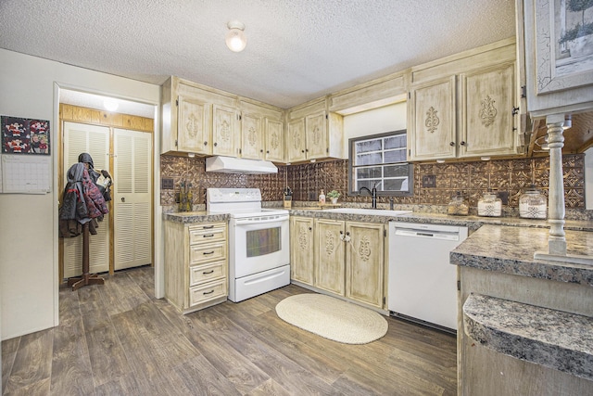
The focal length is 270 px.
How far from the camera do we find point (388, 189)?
3275 mm

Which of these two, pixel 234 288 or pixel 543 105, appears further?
pixel 234 288

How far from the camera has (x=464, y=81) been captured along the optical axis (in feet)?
7.64

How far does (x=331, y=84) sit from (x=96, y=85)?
7.87 feet

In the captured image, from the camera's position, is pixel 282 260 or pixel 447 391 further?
pixel 282 260

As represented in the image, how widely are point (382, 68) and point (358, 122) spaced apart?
91 centimetres

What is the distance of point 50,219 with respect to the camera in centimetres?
240

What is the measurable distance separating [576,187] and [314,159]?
8.22 feet

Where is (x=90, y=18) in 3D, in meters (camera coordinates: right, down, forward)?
(-1.42, -1.24, 1.86)

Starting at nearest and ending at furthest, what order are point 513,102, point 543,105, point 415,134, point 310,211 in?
point 543,105 < point 513,102 < point 415,134 < point 310,211

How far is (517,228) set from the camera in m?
1.77

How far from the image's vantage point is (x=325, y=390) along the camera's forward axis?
1.58 metres

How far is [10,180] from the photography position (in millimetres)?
2238

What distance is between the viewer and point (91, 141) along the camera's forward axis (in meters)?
3.71

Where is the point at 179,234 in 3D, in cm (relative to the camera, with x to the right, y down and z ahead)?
(-118, 36, 271)

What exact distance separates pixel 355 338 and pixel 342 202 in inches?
72.2

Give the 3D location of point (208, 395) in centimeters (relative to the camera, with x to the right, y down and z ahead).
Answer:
(-51, 114, 156)

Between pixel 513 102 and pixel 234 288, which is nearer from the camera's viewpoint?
pixel 513 102

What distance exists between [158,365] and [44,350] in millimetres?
991

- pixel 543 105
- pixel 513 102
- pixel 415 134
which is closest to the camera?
pixel 543 105

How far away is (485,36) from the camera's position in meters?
2.10

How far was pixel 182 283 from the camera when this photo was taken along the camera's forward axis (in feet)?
8.70

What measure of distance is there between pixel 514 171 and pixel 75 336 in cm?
400
